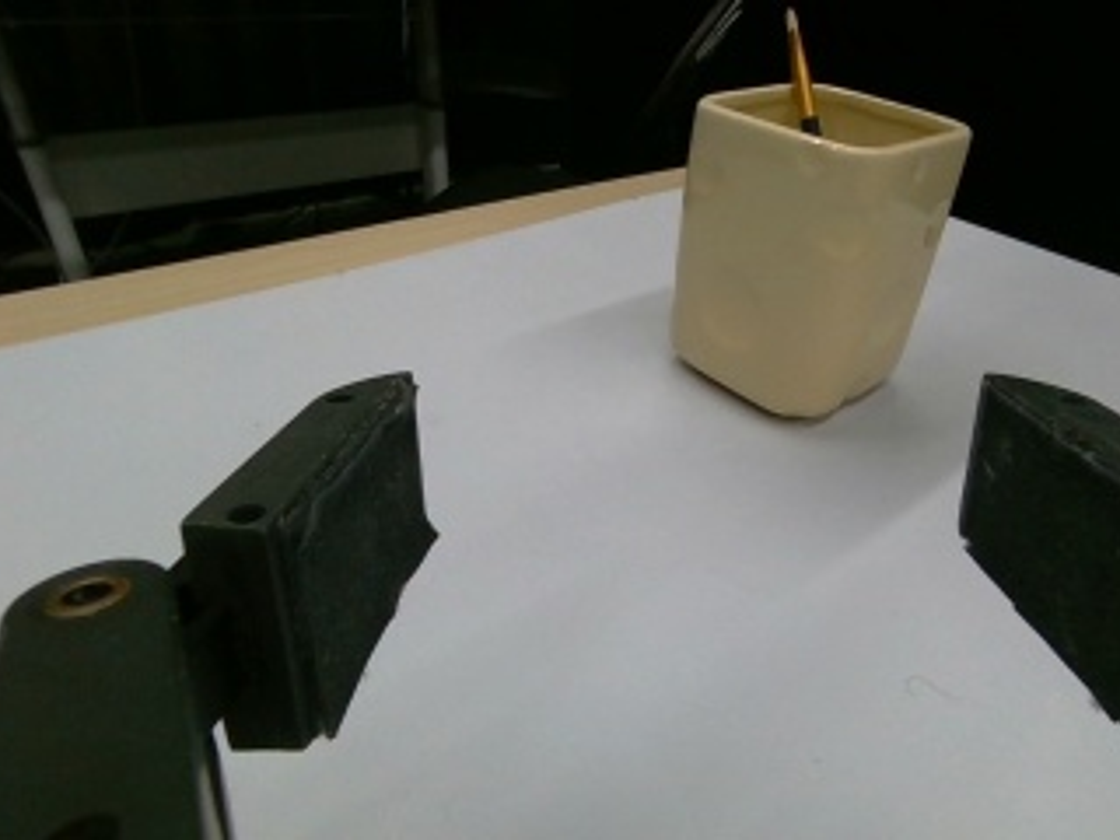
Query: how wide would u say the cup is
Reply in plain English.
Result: Just about 10 centimeters.
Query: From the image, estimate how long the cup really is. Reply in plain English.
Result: 13 centimeters.
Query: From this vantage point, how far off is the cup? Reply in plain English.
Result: Looks like 25 centimeters.
